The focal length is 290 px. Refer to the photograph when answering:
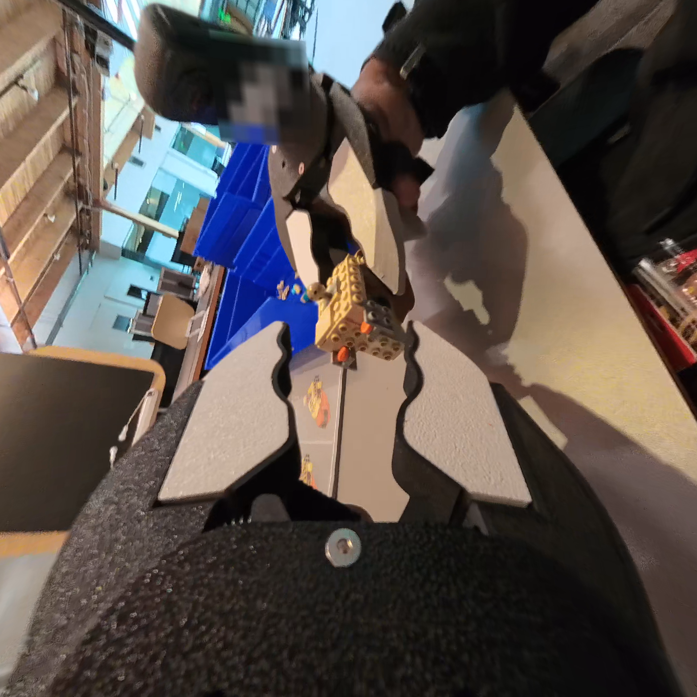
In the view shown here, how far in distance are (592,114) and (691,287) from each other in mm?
249

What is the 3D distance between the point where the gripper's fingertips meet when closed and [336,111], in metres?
0.129

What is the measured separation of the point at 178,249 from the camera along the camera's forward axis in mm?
2762

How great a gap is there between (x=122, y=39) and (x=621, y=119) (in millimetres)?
1551

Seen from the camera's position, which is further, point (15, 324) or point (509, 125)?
point (15, 324)

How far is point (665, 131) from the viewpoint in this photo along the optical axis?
155mm

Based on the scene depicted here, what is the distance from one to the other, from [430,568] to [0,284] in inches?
264.67

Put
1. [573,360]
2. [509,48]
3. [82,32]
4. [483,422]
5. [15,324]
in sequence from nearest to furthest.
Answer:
[483,422] → [573,360] → [509,48] → [82,32] → [15,324]

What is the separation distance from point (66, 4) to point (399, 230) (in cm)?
162.8

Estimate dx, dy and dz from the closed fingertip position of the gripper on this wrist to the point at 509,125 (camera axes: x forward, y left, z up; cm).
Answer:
(9.8, -13.3, 17.3)

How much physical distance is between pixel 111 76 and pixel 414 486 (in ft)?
22.956

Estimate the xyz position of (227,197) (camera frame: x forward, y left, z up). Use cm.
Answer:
(60.1, 24.8, 31.0)

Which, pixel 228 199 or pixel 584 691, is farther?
pixel 228 199

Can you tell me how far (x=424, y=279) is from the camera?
273mm

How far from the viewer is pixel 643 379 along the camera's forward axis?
0.446 feet

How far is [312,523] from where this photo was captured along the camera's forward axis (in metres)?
0.053

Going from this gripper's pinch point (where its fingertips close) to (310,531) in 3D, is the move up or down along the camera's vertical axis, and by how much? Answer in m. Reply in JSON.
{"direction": "down", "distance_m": 0.043}

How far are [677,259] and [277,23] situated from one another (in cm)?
617.5

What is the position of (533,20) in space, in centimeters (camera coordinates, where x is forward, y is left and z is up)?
(22.3, -14.1, 25.1)

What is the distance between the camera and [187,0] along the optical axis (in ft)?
14.486

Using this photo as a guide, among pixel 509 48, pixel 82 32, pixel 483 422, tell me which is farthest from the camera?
pixel 82 32

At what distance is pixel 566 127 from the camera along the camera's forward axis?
0.301 m

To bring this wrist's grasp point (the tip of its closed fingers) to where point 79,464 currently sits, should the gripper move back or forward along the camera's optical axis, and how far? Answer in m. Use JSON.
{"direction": "forward", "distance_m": 0.375}

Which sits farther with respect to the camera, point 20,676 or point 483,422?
point 483,422

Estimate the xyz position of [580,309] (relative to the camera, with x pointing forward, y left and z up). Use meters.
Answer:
(0.165, -0.131, 0.022)

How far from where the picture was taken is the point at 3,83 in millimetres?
3432

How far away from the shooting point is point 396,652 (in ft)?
0.128
